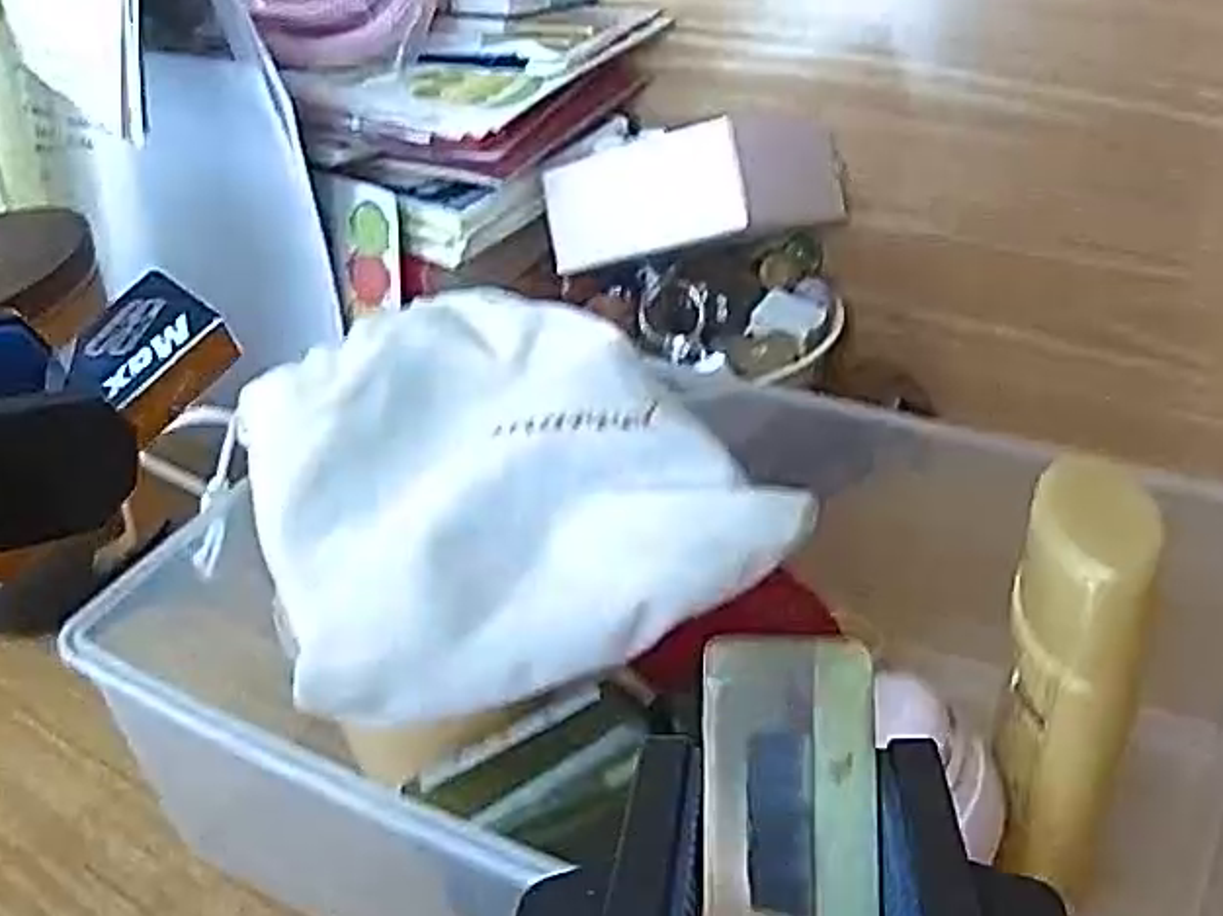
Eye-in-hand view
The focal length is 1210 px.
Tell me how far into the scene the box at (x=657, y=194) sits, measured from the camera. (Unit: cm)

35.4 centimeters

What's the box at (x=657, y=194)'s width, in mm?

36 millimeters

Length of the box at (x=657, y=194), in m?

0.096 meters

